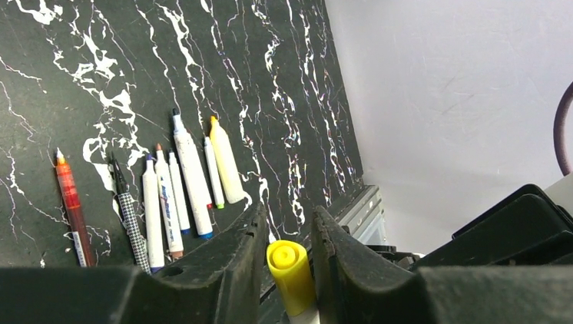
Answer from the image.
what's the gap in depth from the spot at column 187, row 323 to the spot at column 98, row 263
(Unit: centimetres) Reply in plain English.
The extra depth of the spot at column 98, row 263 over the spot at column 187, row 323 is 22.2cm.
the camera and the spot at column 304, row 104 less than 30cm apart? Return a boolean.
false
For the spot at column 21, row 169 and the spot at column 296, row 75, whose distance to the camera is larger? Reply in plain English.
When the spot at column 21, row 169 and the spot at column 296, row 75 are compared by camera distance, the farther is the spot at column 296, row 75.
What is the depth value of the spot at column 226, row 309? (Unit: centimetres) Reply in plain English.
Along the camera's viewing axis, the spot at column 226, row 309 is 6.6cm out.
